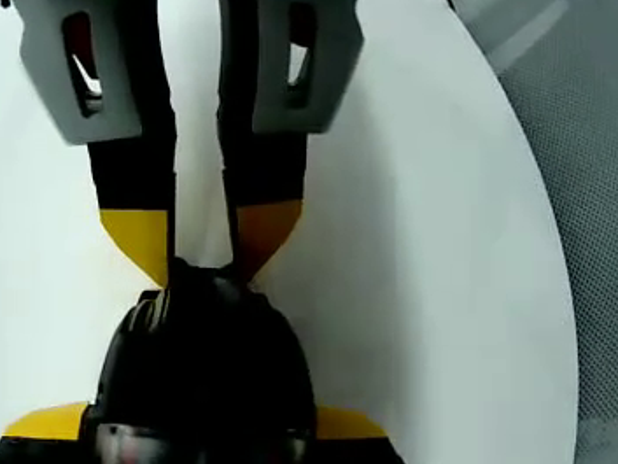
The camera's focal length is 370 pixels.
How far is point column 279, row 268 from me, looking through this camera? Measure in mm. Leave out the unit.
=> 152
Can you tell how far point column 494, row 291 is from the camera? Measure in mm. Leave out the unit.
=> 187
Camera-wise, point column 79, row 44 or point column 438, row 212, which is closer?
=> point column 79, row 44
